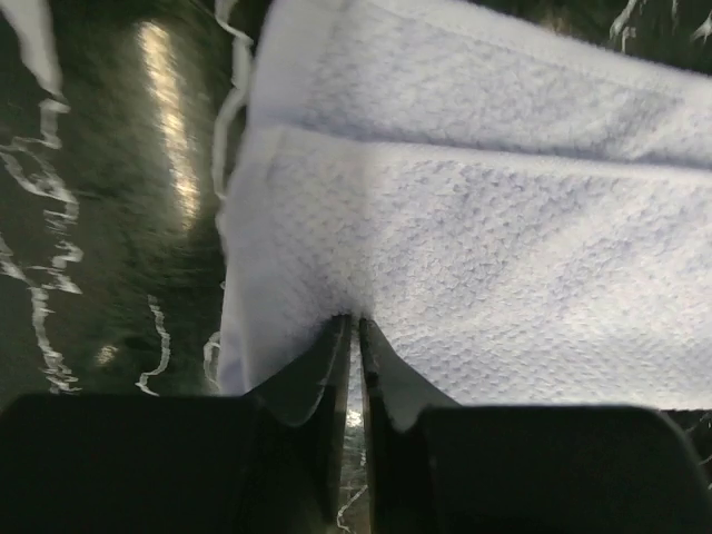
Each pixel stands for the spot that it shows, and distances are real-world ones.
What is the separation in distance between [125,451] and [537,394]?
17.1 cm

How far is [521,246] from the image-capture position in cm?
13.3

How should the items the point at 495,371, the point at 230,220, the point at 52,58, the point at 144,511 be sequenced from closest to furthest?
the point at 144,511 < the point at 52,58 < the point at 230,220 < the point at 495,371

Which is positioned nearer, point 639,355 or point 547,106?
point 547,106

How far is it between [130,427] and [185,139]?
0.299 feet

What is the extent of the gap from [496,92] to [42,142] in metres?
0.112

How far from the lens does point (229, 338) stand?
147 mm

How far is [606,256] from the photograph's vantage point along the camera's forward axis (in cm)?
14.1

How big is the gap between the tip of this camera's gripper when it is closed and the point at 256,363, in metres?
0.036

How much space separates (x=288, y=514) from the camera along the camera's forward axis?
0.185 feet

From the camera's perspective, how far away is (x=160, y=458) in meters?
0.031

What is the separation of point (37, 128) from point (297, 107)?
61 mm

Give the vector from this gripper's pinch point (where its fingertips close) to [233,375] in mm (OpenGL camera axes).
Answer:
(-43, -18, -7)

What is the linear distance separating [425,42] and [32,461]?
0.347 ft

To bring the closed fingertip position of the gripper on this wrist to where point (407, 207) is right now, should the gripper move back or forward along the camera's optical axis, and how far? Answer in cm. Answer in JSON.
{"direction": "back", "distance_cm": 2.7}

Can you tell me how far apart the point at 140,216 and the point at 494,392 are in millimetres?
138

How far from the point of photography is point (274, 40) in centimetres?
9.7

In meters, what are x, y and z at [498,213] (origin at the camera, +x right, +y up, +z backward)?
(0.041, 0.017, -0.127)

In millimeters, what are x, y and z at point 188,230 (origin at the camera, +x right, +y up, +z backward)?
(-48, 11, -122)

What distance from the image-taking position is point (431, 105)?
0.360 ft

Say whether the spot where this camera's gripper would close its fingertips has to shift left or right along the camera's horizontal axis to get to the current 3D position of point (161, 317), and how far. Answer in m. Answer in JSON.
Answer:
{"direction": "left", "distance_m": 0.061}

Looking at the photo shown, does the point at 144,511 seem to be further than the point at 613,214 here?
No

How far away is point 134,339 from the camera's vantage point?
0.466ft

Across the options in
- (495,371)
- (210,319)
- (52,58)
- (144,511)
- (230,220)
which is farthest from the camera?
(495,371)

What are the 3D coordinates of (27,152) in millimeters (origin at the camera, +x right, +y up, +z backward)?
(-80, 29, -104)

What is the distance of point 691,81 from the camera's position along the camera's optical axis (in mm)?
115

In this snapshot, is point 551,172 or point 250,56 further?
point 551,172
